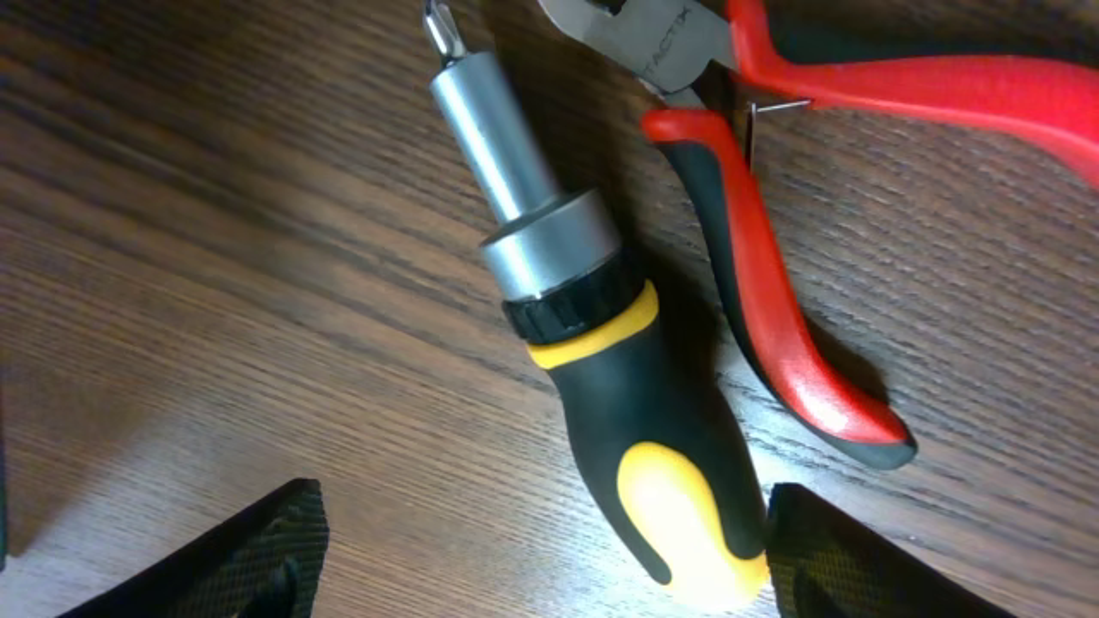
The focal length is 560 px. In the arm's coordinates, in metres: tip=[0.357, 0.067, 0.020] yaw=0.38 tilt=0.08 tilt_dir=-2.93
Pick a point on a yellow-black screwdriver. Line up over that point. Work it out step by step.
Yellow-black screwdriver: at (673, 486)
Going straight down, the gripper lands at: (555, 408)
Error right in the image ≈ 0.021 m
Error up in the image ≈ 0.008 m (measured in the arm's xy plane; from this camera angle, the point appears below the landing spot)
Image right, in the arm's axes = (cos(yaw), sin(yaw)) = (cos(0.38), sin(0.38)) = (0.929, 0.371)
Image up, in the arm's axes = (-sin(yaw), cos(yaw)) = (-0.371, 0.929)
Move = error right * image right + error up * image up = 0.021 * (0.929, 0.371) + 0.008 * (-0.371, 0.929) = (0.017, 0.015) m
New position = tip + move = (0.357, 0.067) + (0.017, 0.015) = (0.374, 0.082) m
Distance to move = sqrt(0.017^2 + 0.015^2) = 0.023 m
Lined up before the move (within 0.02 m)? 0.023 >= 0.02, so no
